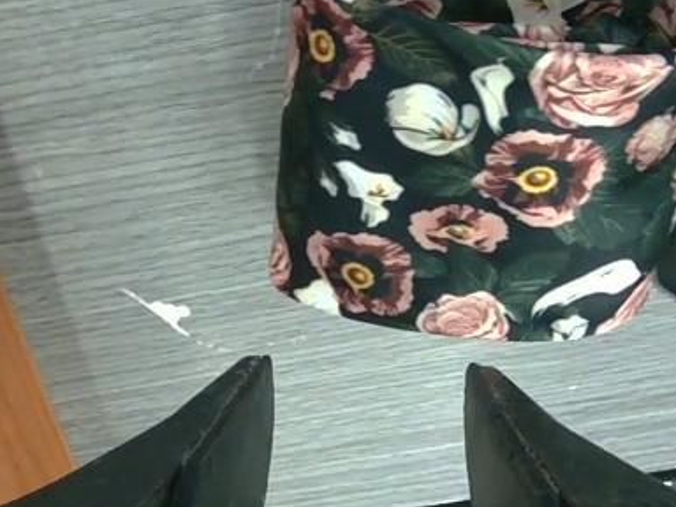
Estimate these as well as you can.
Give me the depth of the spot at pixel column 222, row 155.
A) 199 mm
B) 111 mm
A
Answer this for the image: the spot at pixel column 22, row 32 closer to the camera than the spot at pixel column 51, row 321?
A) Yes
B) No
A
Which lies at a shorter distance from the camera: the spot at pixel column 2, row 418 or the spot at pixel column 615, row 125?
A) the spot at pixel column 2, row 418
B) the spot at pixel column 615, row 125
B
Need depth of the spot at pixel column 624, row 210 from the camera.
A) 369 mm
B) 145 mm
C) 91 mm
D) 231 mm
B
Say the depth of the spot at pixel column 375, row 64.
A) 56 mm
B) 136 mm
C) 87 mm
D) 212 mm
B
